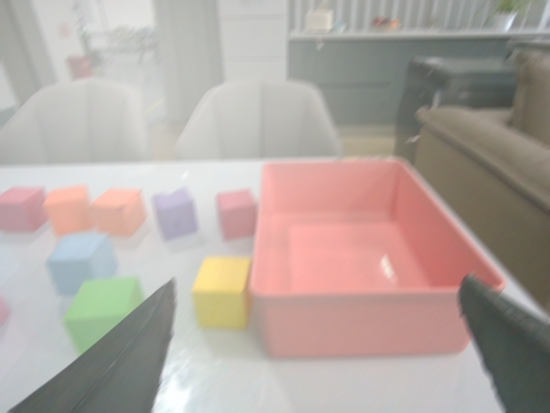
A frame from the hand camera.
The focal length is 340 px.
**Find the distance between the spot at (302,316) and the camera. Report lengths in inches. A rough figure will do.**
13 inches

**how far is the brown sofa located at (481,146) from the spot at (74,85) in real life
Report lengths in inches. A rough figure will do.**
55 inches

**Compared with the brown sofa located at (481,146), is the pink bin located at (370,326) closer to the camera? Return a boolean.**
true

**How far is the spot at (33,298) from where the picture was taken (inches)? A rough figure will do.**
18 inches

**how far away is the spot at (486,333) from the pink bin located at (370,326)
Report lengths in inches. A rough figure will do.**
11 inches

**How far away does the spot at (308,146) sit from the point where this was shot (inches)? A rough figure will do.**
40 inches

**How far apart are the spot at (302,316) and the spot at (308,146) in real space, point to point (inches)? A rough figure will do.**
30 inches

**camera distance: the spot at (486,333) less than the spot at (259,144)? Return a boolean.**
true

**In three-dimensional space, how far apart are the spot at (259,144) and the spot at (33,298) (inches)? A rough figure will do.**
29 inches

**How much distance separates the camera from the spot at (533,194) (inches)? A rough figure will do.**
39 inches

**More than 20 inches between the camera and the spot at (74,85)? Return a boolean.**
true

